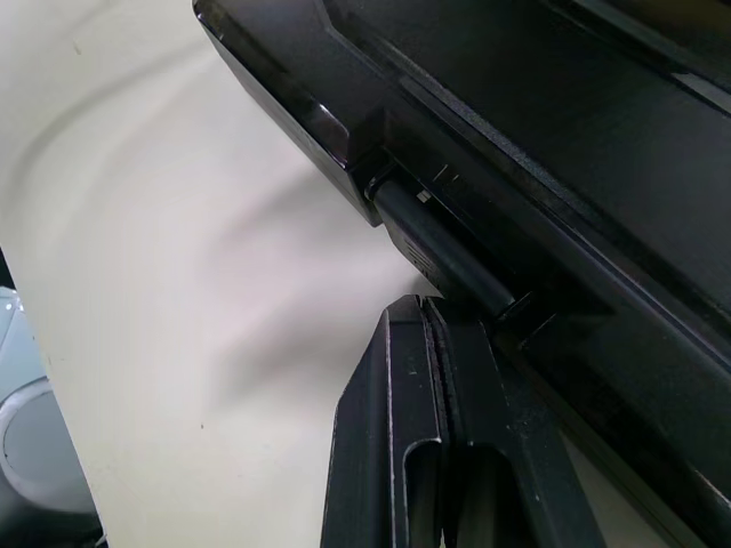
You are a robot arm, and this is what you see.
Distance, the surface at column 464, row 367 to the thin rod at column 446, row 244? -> The distance is about 20 mm.
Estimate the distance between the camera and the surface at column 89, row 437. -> Around 112 mm.
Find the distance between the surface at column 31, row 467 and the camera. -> Somewhere near 233 mm.
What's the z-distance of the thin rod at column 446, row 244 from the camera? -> That's 76 mm.
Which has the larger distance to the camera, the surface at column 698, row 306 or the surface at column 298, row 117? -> The surface at column 298, row 117 is further away.
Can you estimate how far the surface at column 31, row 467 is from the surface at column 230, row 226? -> Looks like 212 mm.
